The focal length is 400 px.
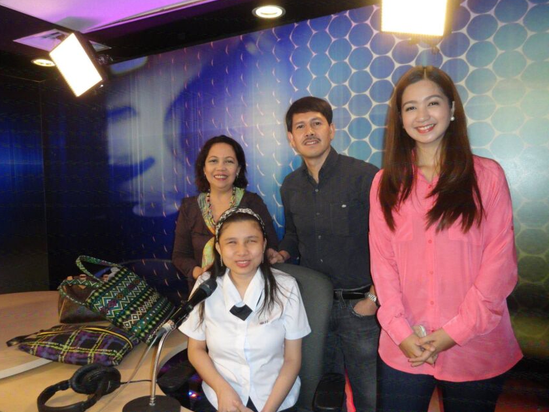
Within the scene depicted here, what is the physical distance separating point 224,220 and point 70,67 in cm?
237

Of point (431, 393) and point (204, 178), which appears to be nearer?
point (431, 393)

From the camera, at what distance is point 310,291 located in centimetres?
162

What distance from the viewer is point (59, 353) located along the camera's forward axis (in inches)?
58.7

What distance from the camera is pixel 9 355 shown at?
1558mm

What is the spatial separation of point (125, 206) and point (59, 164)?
1180 millimetres

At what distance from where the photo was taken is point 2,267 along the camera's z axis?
421 cm

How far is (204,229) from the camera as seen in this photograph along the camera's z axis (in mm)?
2539

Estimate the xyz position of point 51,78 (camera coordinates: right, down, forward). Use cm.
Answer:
(-246, -140, 443)

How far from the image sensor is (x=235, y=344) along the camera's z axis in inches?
61.5

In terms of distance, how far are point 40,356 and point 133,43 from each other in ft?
9.24

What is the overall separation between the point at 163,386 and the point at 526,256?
201cm

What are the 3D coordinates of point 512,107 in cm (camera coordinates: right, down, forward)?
(134, -56, 225)

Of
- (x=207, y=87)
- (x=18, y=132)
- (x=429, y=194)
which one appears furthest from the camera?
(x=18, y=132)

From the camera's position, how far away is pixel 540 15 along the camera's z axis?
7.05ft

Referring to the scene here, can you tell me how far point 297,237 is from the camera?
7.32 ft

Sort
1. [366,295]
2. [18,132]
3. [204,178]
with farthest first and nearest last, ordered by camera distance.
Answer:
1. [18,132]
2. [204,178]
3. [366,295]

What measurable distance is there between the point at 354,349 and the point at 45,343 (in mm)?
1349

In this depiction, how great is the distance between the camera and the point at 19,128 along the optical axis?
4.37 metres

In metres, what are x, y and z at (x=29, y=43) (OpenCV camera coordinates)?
(-2.20, -1.45, 3.58)

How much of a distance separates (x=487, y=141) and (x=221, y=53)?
6.83 ft

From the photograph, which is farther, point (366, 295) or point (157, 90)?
point (157, 90)

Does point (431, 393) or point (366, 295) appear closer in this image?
point (431, 393)
